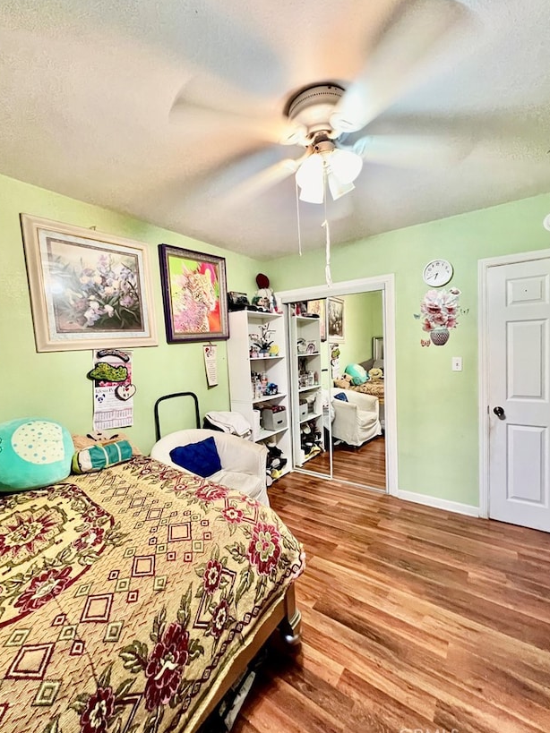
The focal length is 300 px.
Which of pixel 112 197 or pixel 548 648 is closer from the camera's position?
pixel 548 648

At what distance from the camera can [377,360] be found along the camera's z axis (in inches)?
115

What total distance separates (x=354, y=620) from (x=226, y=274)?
2760 millimetres

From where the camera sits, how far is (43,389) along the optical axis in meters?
1.76

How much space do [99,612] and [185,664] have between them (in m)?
0.28

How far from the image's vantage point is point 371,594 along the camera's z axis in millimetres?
1677

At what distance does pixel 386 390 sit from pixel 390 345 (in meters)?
0.41

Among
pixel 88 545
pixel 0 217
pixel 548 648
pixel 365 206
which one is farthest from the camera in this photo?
pixel 365 206

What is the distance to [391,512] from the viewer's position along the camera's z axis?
2490 mm

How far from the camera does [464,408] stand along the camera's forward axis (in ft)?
7.78

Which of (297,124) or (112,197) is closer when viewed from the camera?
(297,124)

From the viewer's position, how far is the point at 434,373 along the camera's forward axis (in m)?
2.48

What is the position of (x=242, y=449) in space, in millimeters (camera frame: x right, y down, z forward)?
(-260, 661, 2353)

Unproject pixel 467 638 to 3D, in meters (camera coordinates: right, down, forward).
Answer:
(0.91, 1.29, 1.41)

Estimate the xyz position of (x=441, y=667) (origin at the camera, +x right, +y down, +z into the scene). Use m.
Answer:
(0.72, 1.30, 1.28)

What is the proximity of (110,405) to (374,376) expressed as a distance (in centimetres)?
236

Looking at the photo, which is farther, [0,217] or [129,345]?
[129,345]

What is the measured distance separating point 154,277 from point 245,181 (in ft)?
3.49

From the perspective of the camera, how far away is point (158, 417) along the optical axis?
7.67ft

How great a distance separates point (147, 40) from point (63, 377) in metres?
1.69

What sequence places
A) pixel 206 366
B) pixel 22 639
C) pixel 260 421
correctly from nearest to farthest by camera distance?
pixel 22 639
pixel 206 366
pixel 260 421

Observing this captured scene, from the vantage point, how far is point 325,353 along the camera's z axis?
3.19 metres

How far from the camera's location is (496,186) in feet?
6.11
